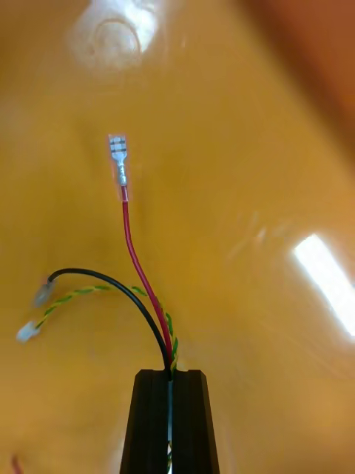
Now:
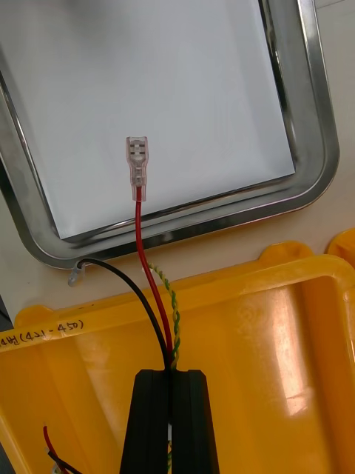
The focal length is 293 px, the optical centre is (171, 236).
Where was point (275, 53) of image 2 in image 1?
out of view
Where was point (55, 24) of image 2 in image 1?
out of view
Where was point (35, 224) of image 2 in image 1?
out of view
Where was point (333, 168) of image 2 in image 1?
out of view
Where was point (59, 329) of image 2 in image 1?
out of view
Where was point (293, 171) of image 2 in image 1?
out of view
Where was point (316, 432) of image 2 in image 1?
out of view
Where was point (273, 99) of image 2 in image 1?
out of view
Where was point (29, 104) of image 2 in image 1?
out of view
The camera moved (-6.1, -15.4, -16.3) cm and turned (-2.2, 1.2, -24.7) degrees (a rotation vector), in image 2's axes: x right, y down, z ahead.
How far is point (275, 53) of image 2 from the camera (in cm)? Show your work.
Match in image 1: out of view, so can't triangulate
Depth ≈ 22.1 cm
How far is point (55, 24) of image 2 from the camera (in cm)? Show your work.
Match in image 1: out of view, so can't triangulate
Depth ≈ 22.7 cm
